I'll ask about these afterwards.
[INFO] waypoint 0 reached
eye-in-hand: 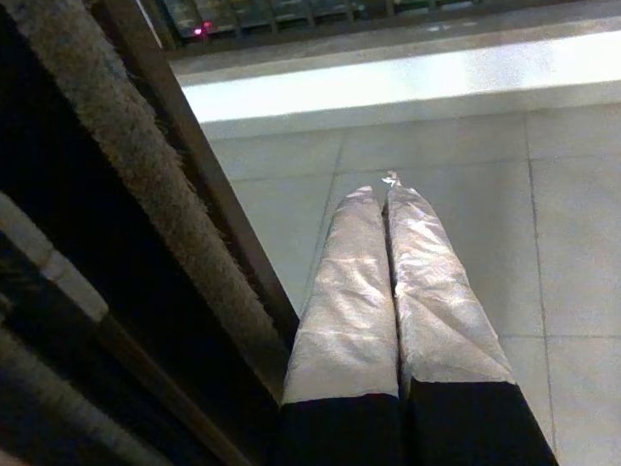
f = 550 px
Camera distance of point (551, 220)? about 1.41 meters
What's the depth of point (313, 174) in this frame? about 1.80 meters
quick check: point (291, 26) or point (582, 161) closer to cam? point (582, 161)
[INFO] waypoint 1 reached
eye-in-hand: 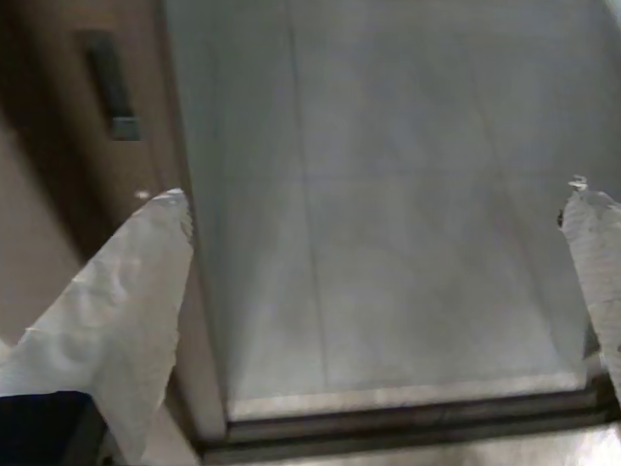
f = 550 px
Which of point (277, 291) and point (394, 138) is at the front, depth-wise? point (277, 291)
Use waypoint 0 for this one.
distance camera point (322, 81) about 1.85 meters
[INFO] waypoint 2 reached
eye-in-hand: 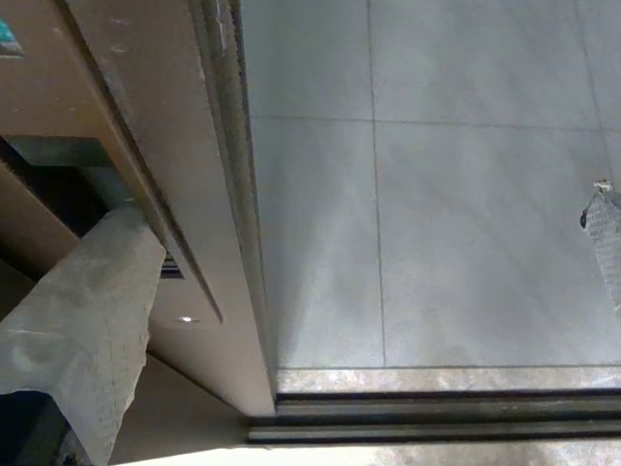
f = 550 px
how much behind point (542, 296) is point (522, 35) about 0.20 meters
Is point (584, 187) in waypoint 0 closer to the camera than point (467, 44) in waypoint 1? yes
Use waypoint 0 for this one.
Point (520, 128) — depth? about 1.64 meters
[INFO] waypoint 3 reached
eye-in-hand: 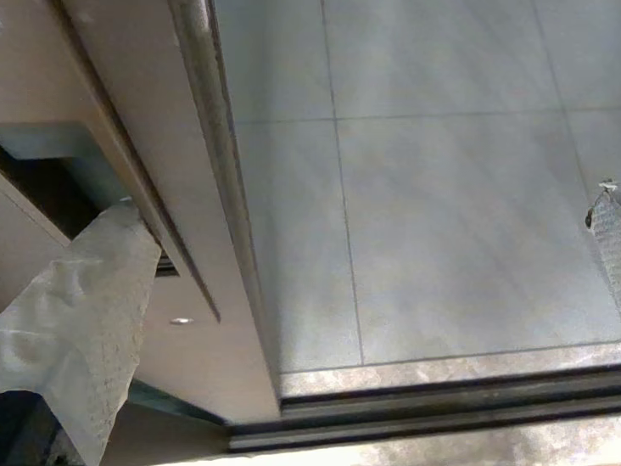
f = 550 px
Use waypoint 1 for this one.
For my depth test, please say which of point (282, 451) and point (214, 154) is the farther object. point (214, 154)
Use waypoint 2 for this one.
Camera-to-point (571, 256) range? about 1.29 meters
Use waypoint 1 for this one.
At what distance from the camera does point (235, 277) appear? about 1.43 meters
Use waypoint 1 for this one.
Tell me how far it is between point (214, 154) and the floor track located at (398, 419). about 0.86 meters
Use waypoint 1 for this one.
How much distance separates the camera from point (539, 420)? about 1.30 meters
